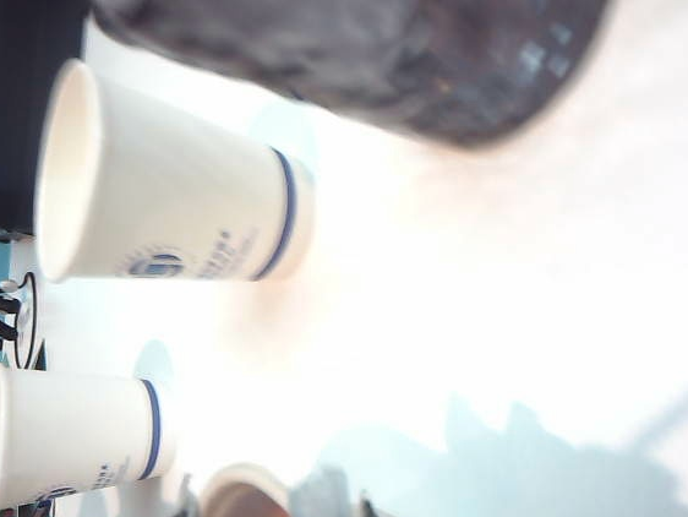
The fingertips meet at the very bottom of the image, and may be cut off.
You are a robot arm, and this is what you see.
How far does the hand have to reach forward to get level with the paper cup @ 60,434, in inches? 4.9 inches.
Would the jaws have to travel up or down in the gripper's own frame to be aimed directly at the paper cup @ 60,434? Down.
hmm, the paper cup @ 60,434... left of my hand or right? Left.
